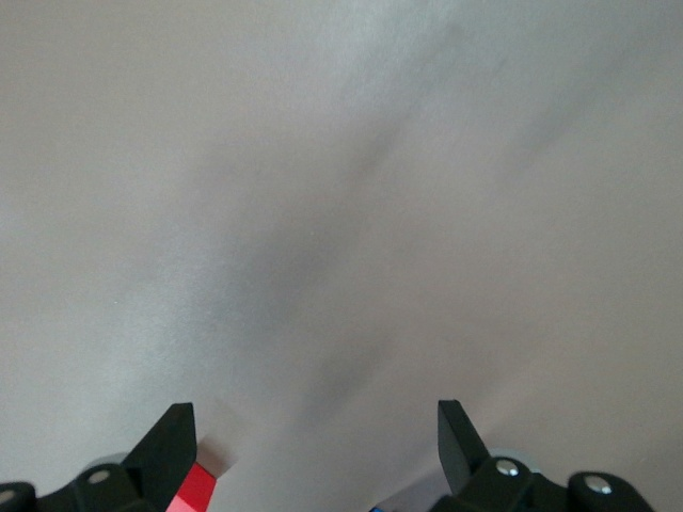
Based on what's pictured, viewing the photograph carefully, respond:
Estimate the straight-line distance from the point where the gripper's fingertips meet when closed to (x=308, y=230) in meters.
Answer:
0.141

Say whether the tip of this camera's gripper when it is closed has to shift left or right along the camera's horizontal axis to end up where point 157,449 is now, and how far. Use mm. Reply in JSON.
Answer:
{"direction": "left", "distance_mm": 43}

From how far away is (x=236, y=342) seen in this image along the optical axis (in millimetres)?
309

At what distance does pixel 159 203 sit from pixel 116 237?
4.1cm

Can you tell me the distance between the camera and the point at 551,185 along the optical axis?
10.68 inches

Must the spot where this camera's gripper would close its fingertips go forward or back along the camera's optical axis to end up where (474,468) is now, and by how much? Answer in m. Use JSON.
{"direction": "back", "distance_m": 0.052}

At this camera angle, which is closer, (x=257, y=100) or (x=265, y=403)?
(x=257, y=100)

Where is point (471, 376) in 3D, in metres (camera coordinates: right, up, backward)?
(0.099, -0.092, -0.320)

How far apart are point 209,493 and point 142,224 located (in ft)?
0.739

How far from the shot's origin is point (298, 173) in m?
0.268

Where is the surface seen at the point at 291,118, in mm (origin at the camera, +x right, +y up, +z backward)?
(-32, 86, -256)

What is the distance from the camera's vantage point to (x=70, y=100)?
0.252m

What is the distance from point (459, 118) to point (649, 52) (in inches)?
4.62

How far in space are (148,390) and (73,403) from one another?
64 millimetres

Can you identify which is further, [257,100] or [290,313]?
[290,313]

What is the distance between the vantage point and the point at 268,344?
1.015 ft

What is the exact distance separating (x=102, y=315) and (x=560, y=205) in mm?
332

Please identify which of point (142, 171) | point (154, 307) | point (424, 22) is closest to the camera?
point (424, 22)

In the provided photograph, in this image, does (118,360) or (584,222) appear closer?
(584,222)

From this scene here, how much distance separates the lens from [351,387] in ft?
1.059

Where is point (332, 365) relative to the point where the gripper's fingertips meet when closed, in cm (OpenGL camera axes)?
(0.2, -2.3, -15.2)

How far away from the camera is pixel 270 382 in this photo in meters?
0.321

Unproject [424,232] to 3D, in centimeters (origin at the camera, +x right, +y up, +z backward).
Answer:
(5.5, 1.7, -28.1)

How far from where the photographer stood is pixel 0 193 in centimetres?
27.0

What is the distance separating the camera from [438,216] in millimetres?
278

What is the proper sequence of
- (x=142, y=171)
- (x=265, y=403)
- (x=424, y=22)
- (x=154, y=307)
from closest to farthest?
(x=424, y=22) < (x=142, y=171) < (x=154, y=307) < (x=265, y=403)

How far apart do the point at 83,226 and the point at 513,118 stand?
0.291 metres
